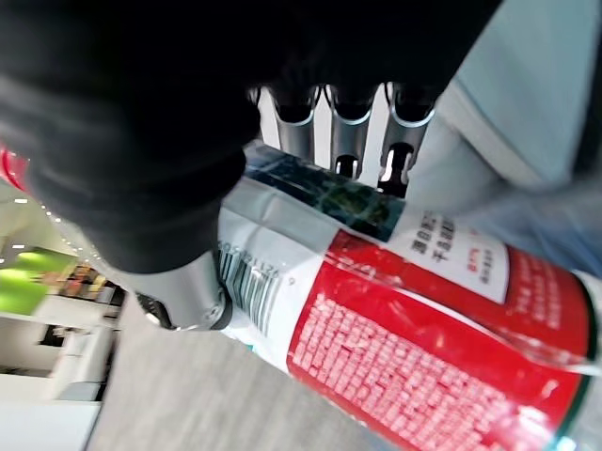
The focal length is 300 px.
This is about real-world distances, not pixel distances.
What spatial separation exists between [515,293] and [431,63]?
0.190 feet

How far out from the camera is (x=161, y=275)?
0.238 ft

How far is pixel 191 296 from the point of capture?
82mm

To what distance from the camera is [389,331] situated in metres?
0.070

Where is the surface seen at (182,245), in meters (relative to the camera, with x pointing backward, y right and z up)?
(-0.069, -0.025, -0.001)

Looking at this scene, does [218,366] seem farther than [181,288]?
Yes

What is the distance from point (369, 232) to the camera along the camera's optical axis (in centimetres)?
8.3

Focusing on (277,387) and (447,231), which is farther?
(277,387)

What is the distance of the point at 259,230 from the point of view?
0.282ft

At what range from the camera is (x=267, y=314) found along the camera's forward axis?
0.269 ft

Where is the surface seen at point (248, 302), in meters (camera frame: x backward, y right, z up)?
(-0.086, -0.012, -0.018)

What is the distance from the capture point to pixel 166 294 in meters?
0.078

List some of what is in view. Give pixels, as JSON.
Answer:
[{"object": "red label", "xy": [442, 362]}]

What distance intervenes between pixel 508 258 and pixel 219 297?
8.1cm

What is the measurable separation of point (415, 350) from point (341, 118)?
0.076m

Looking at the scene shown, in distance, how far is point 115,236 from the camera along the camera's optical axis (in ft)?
0.213

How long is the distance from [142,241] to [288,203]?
4.1cm

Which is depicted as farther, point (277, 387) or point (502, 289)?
point (277, 387)
